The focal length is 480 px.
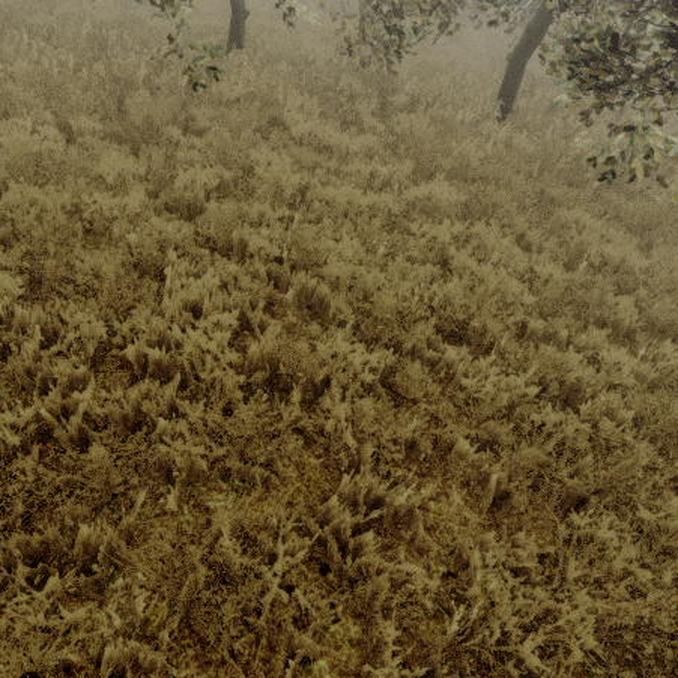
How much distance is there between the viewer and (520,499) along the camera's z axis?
12.3 feet

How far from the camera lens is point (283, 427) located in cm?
360

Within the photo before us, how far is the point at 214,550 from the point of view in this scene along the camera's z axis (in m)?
3.01

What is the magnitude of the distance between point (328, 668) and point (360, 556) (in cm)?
63

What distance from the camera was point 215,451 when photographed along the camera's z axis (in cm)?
326

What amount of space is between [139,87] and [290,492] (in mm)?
7974

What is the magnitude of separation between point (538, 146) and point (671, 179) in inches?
85.4

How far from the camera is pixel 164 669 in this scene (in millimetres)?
2714

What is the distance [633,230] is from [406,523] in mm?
6252

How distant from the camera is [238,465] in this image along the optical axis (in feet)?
11.6

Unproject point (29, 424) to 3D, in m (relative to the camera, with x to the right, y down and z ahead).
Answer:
(-2.28, 0.62, 3.36)

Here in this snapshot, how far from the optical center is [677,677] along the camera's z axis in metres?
3.17

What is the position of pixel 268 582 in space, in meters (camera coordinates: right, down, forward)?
(-0.42, 1.38, 2.84)

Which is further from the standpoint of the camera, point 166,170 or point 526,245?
point 526,245

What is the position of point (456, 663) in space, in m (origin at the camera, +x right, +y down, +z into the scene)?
(0.68, 1.93, 3.15)

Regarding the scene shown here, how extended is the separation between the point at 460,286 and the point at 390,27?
20.5ft

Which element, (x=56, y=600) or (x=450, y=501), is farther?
(x=450, y=501)

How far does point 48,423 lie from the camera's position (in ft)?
11.1

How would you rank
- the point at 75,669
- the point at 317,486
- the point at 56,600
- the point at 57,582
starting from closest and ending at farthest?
1. the point at 57,582
2. the point at 75,669
3. the point at 56,600
4. the point at 317,486

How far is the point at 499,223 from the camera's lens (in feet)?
22.1

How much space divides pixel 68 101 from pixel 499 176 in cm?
666

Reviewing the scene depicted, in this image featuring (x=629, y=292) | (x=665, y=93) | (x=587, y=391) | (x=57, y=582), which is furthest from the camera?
(x=629, y=292)
